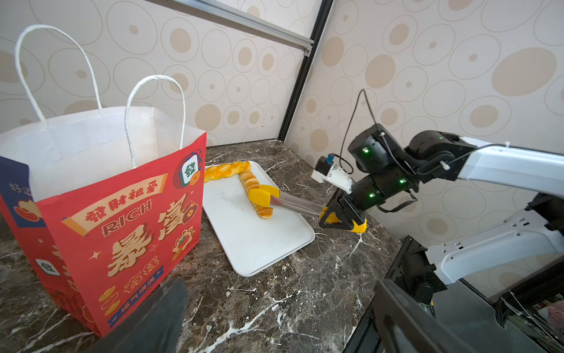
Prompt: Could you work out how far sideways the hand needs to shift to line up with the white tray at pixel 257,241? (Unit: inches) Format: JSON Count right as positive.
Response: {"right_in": -2.3}

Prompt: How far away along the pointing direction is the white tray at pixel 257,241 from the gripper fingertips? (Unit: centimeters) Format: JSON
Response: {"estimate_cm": 32.7}

